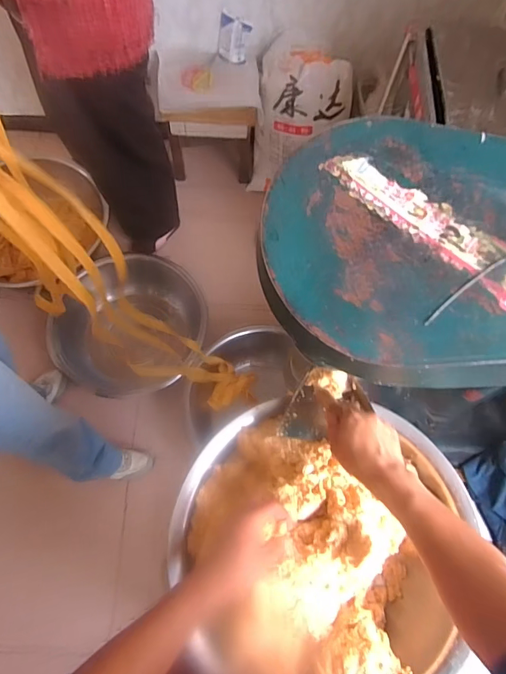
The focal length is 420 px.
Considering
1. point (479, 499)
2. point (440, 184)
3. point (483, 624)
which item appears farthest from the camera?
point (479, 499)

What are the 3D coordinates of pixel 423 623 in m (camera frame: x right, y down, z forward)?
(0.280, 0.471, 0.671)

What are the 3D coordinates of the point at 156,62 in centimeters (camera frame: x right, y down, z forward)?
(-37.2, -104.8, 169.5)

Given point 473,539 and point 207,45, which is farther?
point 207,45

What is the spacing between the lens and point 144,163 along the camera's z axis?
4.844 ft

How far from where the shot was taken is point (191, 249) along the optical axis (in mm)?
1886

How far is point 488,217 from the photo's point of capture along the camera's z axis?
45.5 cm

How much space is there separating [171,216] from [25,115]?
0.942 m

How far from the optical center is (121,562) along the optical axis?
1373 millimetres

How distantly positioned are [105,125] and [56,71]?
20.3cm

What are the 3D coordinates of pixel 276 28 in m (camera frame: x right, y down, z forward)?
(0.086, -1.145, 1.660)

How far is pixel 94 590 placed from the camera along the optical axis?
4.422 ft

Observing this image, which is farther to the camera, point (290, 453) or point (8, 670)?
point (8, 670)

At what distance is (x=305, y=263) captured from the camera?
17.03 inches

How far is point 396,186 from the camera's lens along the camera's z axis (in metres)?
0.464

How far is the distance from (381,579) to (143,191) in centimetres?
140.3

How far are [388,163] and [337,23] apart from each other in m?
1.473

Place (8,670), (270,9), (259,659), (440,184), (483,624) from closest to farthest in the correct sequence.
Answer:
(483,624)
(440,184)
(259,659)
(8,670)
(270,9)

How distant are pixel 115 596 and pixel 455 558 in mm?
1281

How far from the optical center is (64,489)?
1.467 m

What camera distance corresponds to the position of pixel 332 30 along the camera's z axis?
5.318 feet

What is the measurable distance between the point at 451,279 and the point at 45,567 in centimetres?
155.5
